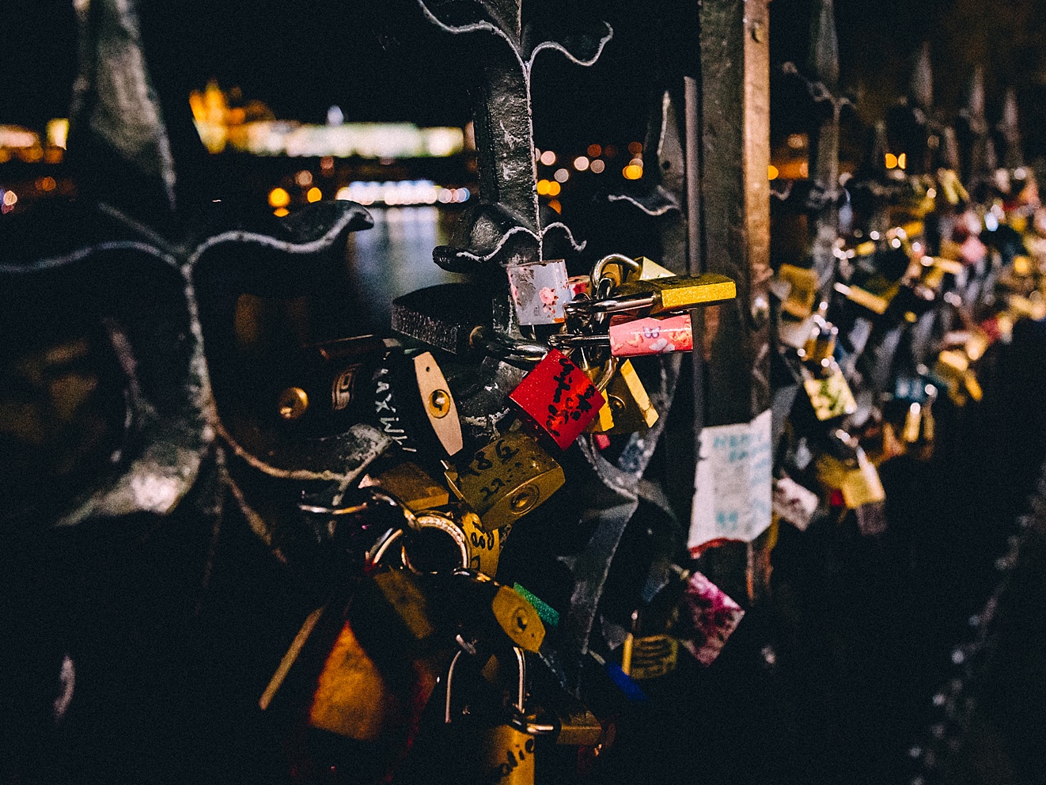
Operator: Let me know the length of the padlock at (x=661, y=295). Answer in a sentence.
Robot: It's 7.3 centimetres long.
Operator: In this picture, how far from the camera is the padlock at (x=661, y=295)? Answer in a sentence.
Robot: The depth is 34.2 centimetres.
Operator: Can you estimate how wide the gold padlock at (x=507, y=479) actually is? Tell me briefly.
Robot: Around 4.0 centimetres across.
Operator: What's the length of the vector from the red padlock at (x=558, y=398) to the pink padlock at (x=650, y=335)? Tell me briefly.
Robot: About 5.6 centimetres, straight-line.
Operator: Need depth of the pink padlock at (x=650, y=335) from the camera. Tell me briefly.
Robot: Looks like 35.2 centimetres.
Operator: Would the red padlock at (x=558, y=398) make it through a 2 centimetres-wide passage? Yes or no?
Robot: No.
